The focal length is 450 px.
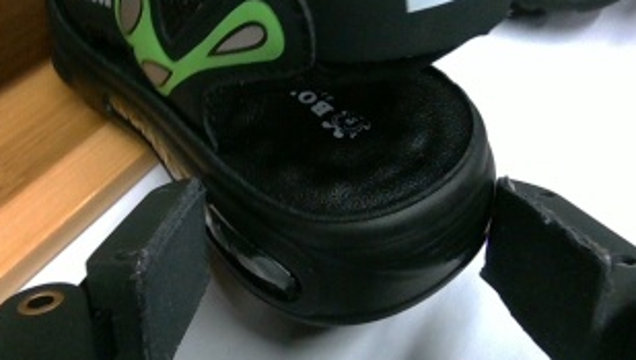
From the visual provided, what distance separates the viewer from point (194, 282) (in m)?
0.084

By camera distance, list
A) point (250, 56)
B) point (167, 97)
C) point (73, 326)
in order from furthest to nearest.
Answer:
point (167, 97), point (250, 56), point (73, 326)

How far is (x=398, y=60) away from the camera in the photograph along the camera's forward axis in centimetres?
7.2

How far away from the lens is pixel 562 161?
0.156 m

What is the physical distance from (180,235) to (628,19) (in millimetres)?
222

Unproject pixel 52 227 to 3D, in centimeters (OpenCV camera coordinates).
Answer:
(-7.8, 1.4, 12.9)

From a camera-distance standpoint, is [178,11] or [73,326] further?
[178,11]

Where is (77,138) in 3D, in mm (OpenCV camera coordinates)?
(-83, -14, 151)

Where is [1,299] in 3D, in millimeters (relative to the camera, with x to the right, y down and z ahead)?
(-89, 34, 122)

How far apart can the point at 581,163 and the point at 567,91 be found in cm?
3.6

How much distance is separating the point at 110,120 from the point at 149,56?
66mm

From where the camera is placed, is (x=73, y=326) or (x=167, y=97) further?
(x=167, y=97)

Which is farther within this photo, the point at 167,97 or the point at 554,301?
the point at 167,97

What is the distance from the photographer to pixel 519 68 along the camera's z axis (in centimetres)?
18.2

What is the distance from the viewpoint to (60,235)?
13.0 cm

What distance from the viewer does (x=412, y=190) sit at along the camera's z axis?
0.269 ft

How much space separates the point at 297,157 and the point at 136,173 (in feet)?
0.254

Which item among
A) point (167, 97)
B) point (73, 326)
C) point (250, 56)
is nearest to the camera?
point (73, 326)

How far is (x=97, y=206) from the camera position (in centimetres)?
13.7

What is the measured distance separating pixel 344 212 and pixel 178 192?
0.103ft

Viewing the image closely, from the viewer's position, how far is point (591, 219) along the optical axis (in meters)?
0.076

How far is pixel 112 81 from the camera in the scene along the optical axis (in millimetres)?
117

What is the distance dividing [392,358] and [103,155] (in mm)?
108
